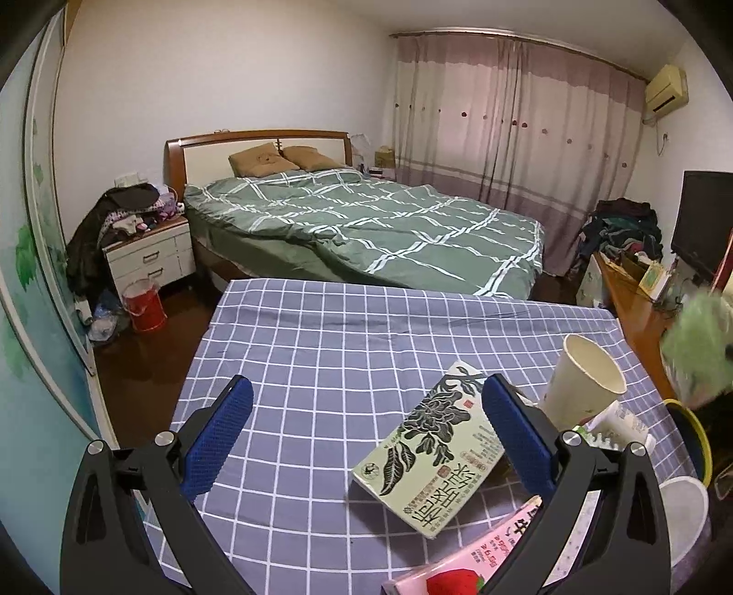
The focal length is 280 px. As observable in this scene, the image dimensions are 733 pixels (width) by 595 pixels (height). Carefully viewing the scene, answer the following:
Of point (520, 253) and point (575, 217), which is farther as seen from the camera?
point (575, 217)

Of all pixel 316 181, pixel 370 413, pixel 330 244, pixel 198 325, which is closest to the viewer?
pixel 370 413

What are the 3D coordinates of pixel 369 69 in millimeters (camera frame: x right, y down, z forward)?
(58, -2694, 2443)

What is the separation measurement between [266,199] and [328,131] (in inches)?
57.43

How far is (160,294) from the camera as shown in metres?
1.562

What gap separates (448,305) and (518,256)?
881mm

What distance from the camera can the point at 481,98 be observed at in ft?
7.308

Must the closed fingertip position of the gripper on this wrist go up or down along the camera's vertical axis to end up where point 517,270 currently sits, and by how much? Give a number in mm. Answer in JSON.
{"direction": "up", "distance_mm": 147}

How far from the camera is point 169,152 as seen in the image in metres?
1.388

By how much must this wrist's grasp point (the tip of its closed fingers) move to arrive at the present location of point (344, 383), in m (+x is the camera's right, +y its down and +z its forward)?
(-0.018, 0.045, 0.134)

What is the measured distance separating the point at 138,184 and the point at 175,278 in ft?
2.231

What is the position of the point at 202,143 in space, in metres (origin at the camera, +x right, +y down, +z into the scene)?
(-1.178, -1.153, 1.566)

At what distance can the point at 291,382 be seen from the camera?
0.258 meters

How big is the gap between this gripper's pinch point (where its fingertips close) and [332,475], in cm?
11.2

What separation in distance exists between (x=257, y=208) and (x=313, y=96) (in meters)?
1.671

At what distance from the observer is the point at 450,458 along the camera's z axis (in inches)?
6.14

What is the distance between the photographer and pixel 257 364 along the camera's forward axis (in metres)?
0.273

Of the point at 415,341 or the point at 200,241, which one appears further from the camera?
the point at 200,241

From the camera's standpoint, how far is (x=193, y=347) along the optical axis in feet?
4.203

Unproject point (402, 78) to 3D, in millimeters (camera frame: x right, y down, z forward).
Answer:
(464, -2689, 2593)

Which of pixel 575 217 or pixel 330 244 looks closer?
pixel 330 244

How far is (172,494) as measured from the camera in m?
0.042

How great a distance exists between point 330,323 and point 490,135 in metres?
3.028

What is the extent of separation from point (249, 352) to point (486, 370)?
0.265 m

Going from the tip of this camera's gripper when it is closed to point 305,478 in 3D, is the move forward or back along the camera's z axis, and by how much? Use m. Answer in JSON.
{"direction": "forward", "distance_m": 0.047}

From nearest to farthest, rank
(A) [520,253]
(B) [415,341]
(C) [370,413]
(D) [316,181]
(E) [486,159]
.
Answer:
(C) [370,413] < (B) [415,341] < (A) [520,253] < (D) [316,181] < (E) [486,159]

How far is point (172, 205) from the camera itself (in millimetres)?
1460
